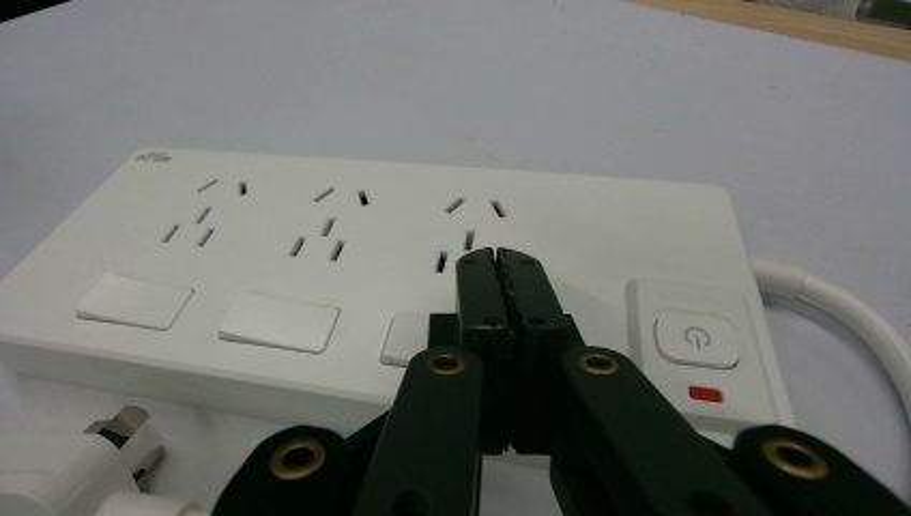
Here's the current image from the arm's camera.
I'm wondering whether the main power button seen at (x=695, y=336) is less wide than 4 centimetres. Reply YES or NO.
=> YES
